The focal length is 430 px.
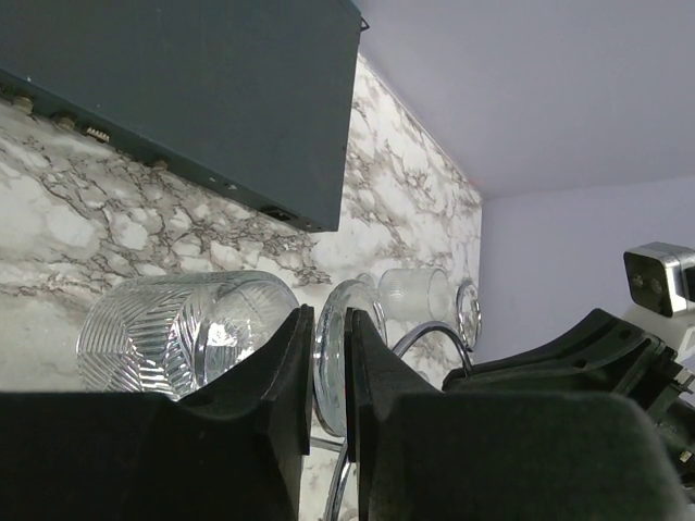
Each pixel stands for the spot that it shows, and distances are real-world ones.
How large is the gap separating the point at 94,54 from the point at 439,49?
0.464 m

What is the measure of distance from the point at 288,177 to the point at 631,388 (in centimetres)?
32.3

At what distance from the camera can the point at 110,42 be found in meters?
0.282

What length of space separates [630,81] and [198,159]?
2.041ft

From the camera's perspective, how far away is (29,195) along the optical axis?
0.911ft

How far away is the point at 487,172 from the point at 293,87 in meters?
0.625

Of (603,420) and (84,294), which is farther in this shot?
(84,294)

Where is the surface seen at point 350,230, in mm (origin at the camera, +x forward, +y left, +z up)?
(579, -4, 41)

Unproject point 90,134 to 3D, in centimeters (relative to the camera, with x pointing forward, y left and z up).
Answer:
(29.1, 17.6, 8.6)

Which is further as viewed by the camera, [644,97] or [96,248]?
[644,97]

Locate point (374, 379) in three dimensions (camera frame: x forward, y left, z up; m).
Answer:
(0.084, -0.005, -0.023)

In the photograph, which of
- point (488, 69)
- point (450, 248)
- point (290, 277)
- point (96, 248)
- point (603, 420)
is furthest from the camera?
point (450, 248)

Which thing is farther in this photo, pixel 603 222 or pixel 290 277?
pixel 603 222

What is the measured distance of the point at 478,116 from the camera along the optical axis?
2.430 ft

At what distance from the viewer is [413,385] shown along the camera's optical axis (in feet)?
0.266

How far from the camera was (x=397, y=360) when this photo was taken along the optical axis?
0.096m

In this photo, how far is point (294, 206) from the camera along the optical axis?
16.63 inches

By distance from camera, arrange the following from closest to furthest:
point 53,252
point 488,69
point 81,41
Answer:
point 81,41 < point 53,252 < point 488,69

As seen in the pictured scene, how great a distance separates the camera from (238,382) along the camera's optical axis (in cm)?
8.3

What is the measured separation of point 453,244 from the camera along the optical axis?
0.880 metres

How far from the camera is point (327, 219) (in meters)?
0.466

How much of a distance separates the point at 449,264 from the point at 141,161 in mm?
645

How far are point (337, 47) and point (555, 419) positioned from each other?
20.81 inches
